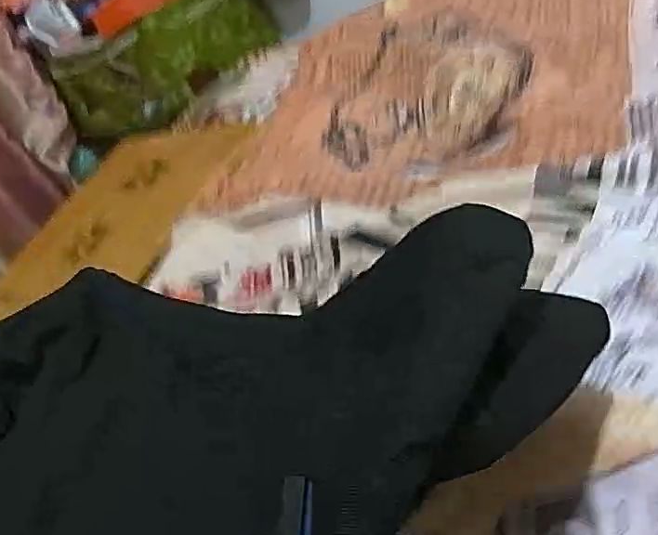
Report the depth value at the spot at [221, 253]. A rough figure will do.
49 centimeters

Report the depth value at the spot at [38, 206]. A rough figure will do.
155 centimeters

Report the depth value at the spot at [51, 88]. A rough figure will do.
164 centimeters

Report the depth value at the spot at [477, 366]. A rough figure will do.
14 centimeters

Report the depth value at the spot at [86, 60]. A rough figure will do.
145 centimeters

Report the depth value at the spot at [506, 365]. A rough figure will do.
15 centimeters

